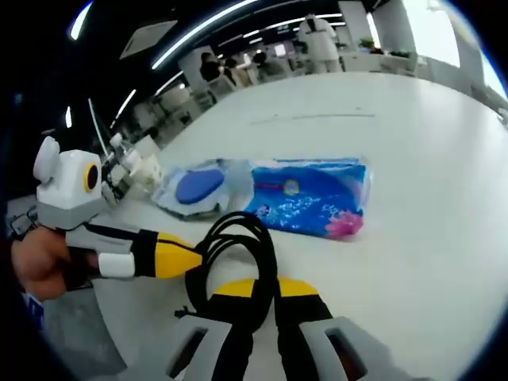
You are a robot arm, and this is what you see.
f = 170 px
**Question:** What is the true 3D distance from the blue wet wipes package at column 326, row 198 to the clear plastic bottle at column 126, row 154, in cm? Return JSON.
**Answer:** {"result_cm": 40.7}

